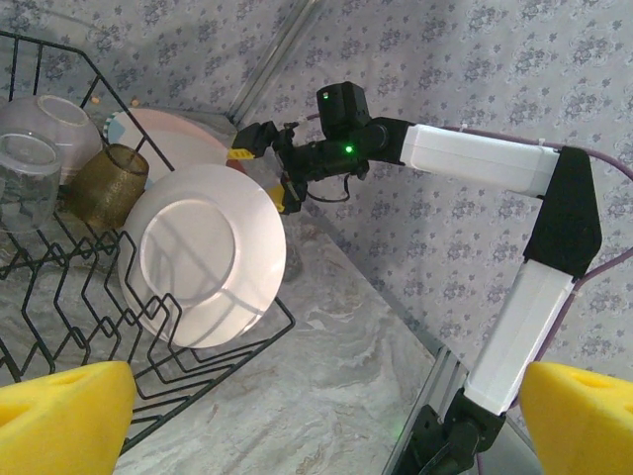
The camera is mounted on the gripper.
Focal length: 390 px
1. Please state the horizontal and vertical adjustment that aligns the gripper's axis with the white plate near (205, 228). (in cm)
12.5 centimetres left and 9.2 centimetres down.
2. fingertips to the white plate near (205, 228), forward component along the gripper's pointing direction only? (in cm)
29.6 centimetres.
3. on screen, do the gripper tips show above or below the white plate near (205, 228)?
Below.
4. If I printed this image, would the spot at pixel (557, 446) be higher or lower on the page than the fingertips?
Lower.
